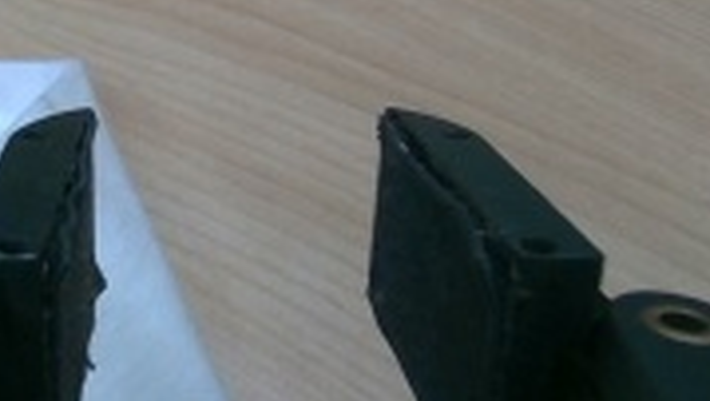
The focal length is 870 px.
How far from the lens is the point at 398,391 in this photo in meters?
0.18

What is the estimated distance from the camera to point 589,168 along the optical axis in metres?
0.22

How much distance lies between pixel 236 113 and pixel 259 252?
0.04m

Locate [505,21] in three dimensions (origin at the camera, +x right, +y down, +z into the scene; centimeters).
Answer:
(3.9, -4.8, 24.1)

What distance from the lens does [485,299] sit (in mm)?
79

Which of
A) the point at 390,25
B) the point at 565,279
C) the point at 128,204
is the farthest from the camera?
the point at 390,25

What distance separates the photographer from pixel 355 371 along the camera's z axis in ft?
0.59

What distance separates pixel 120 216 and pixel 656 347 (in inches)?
4.67

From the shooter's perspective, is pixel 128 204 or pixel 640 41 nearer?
pixel 128 204

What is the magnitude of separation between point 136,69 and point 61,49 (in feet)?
0.07

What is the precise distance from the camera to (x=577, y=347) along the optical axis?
0.08 meters

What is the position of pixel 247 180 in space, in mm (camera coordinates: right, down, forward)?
(-25, -5, 201)

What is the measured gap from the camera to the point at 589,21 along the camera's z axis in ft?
0.80

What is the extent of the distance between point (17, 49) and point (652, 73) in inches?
6.42

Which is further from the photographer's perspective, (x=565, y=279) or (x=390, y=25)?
(x=390, y=25)

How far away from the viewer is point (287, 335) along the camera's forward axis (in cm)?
18.3

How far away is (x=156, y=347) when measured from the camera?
16.0 centimetres

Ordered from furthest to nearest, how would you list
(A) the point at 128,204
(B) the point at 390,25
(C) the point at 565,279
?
(B) the point at 390,25 > (A) the point at 128,204 > (C) the point at 565,279

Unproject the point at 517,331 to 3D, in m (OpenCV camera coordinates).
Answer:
(0.013, 0.011, 0.078)

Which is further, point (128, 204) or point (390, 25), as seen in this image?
point (390, 25)

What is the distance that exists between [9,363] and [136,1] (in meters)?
0.17

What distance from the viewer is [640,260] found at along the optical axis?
0.21 meters

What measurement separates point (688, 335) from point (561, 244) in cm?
1.1
